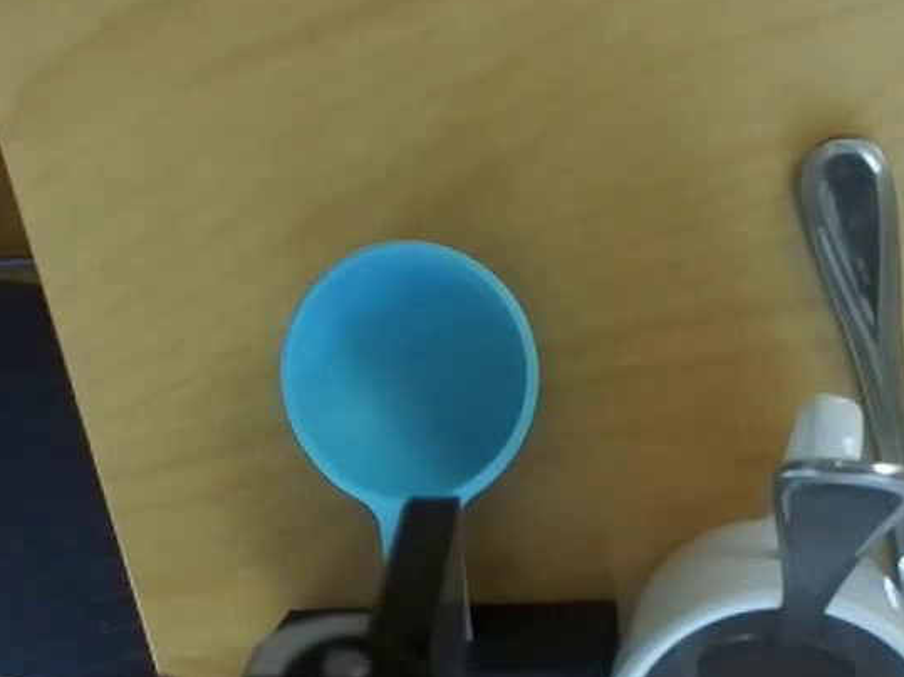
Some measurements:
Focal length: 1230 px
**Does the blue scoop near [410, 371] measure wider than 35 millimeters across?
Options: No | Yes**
Yes

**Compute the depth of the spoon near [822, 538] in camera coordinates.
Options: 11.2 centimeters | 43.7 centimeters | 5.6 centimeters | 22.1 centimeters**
22.1 centimeters

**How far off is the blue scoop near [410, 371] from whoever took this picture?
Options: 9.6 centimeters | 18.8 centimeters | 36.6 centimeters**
36.6 centimeters

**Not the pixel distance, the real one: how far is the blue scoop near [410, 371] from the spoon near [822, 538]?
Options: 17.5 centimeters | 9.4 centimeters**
17.5 centimeters

